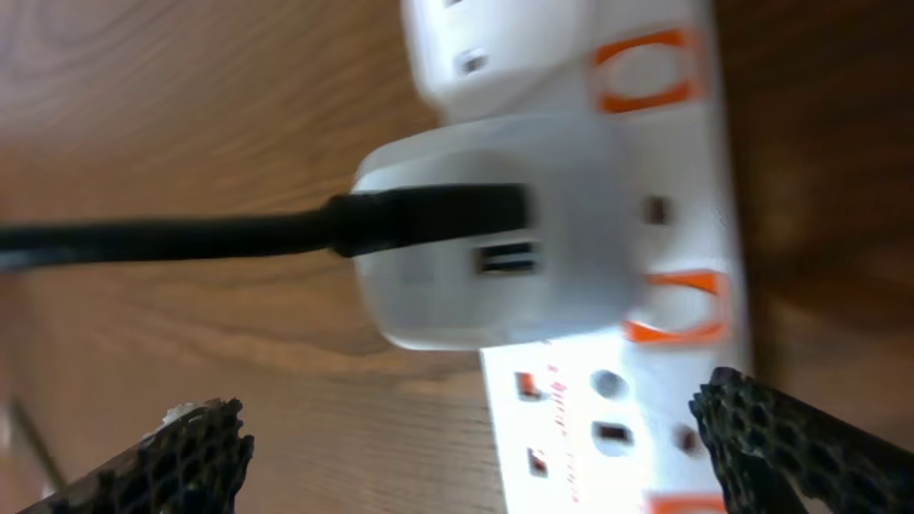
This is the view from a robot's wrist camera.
What distance separates the white plug at pixel column 537, row 283 from the camera? Give it in cm. A rough figure will do. Return JSON.
Answer:
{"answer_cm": 9}
To grab the white plug at pixel column 537, row 283, do I steer left or right? Return JSON.
Answer:
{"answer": "right"}
What vertical correction in the tool frame aligns the tool tip with the white plug at pixel column 537, row 283? Give it in cm. A rough figure will do. Return JSON. Positive means down.
Answer:
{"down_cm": -3}
